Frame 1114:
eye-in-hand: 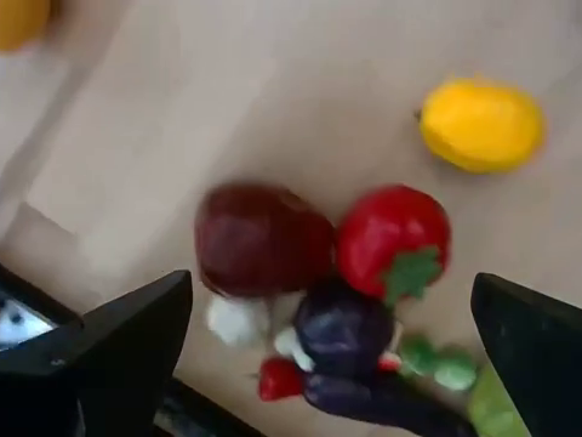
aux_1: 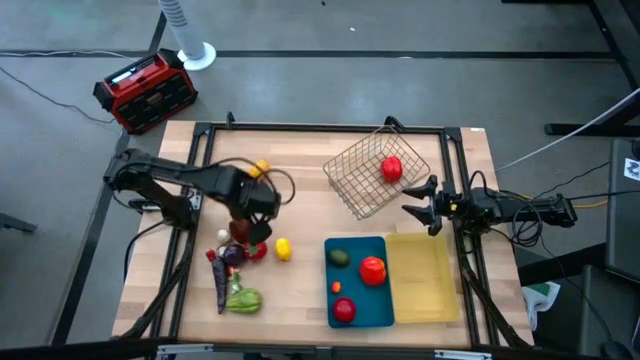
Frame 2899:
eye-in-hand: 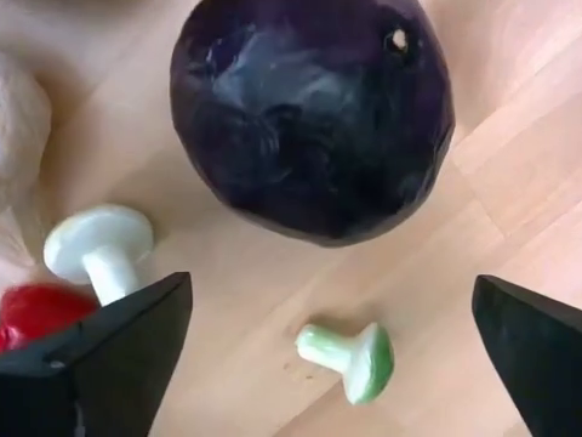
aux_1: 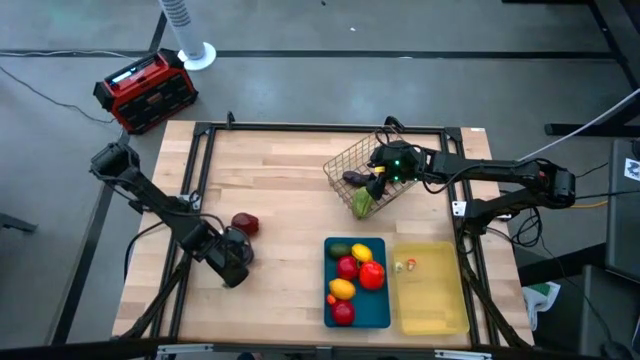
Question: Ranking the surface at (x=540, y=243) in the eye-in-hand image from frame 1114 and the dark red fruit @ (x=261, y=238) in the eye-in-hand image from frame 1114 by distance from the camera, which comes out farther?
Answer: The surface at (x=540, y=243) in the eye-in-hand image from frame 1114

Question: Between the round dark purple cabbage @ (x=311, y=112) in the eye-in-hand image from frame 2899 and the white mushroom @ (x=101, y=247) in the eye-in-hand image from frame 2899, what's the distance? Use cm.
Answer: 8.3 cm

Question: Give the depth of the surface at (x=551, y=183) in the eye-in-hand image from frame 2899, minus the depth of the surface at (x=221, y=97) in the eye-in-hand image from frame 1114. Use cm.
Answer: -10.1 cm

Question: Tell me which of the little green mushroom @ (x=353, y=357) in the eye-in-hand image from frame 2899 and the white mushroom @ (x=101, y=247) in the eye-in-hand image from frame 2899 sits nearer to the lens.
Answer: The white mushroom

